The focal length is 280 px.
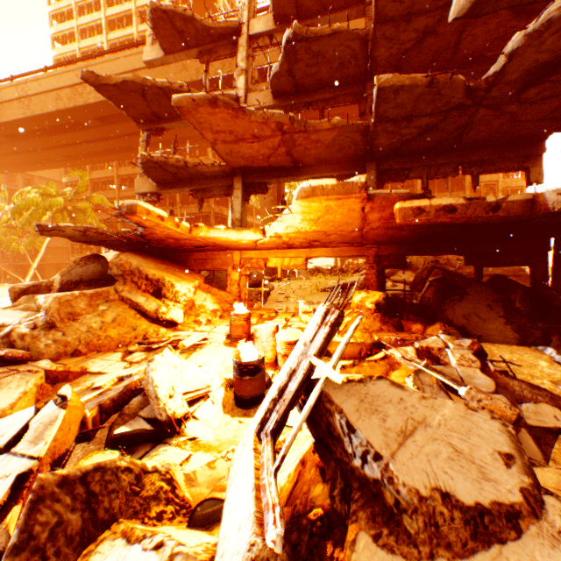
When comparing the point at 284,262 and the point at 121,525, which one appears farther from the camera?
the point at 284,262

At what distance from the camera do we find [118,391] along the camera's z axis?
433 centimetres

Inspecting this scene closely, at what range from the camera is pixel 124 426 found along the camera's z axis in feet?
11.7

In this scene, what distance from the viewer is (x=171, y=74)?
20.6 metres

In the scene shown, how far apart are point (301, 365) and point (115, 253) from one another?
2007 centimetres

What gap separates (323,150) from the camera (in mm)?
9227

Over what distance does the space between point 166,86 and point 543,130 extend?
1235cm

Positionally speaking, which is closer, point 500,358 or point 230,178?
point 500,358

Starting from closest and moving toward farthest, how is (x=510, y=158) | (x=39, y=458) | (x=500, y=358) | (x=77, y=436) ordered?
(x=39, y=458)
(x=77, y=436)
(x=500, y=358)
(x=510, y=158)

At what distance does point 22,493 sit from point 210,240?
24.4 ft

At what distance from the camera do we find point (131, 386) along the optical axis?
14.8ft

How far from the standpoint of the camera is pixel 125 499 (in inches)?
93.4

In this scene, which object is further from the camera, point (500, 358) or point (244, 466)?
point (500, 358)

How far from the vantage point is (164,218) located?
7359 millimetres

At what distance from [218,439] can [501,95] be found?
372 inches

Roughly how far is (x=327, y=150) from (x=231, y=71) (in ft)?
50.3

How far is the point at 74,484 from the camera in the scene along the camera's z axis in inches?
87.0

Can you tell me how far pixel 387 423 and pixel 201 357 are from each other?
506 centimetres

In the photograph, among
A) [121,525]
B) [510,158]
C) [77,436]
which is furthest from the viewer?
[510,158]

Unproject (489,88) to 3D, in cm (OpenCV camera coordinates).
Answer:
(481, -441, 645)

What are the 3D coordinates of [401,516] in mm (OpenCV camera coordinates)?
(792, 1540, 1829)

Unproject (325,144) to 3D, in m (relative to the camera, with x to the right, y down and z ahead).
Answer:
(1.42, -4.30, 8.84)

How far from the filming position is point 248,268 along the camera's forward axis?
35.9 feet
